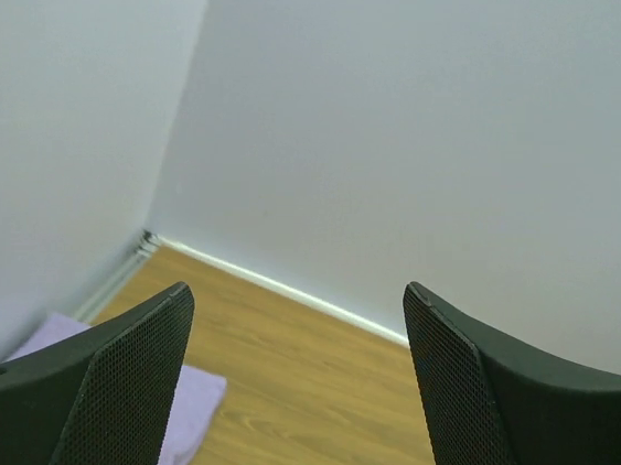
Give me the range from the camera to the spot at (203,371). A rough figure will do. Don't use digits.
five hundred seventy-five millimetres
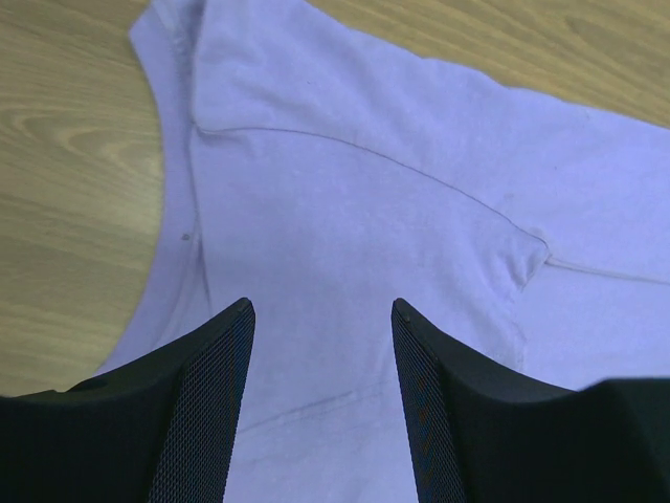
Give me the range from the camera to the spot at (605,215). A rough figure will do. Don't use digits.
two hundred eighty-one millimetres
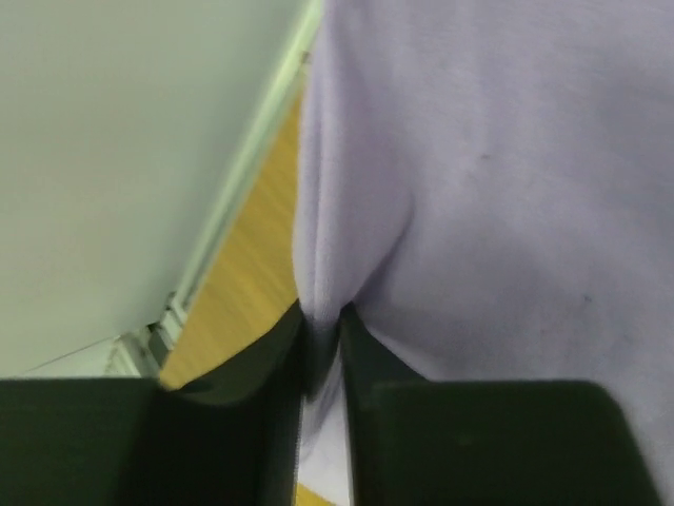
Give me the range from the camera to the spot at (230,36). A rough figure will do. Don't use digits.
two hundred one millimetres
